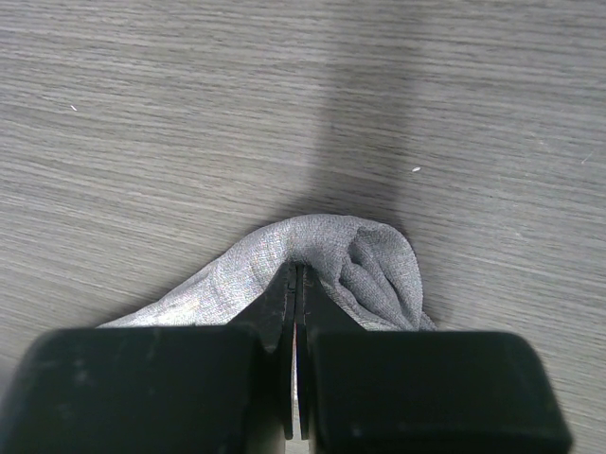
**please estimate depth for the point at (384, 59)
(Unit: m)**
Looks like 0.123 m.

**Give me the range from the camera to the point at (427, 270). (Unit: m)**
The depth is 0.153 m.

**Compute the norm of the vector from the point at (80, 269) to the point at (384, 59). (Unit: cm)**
About 20.2 cm apart.

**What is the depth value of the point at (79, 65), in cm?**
Maybe 15.7 cm.

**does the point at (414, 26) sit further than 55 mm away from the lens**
Yes.

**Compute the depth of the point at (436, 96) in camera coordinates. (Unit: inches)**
Estimated at 4.9 in.

